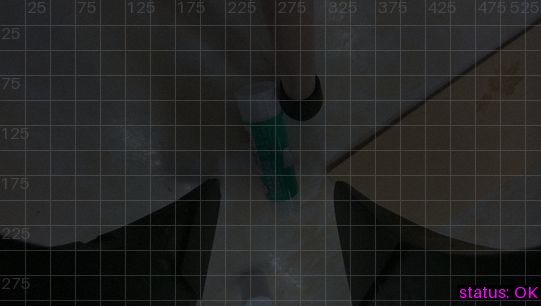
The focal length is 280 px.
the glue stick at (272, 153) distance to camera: 132 millimeters.
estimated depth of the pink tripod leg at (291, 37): 74 millimeters.
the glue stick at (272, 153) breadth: 18 millimeters.
